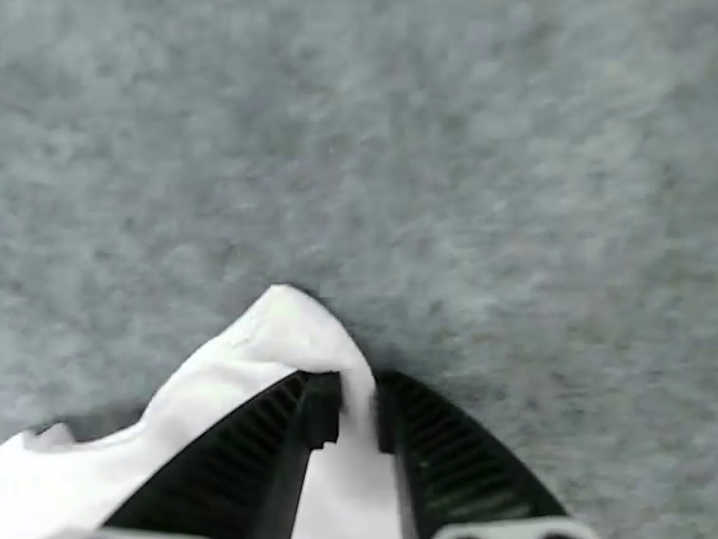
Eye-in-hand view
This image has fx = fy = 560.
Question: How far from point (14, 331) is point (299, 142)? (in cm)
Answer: roughly 9.2 centimeters

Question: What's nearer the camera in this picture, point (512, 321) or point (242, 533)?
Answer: point (242, 533)

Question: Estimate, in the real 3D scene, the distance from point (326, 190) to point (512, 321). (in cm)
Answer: roughly 4.6 centimeters

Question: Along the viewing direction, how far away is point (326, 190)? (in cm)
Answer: roughly 10.7 centimeters

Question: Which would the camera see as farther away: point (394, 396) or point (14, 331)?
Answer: point (14, 331)

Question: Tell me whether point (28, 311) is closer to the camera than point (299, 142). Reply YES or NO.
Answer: NO

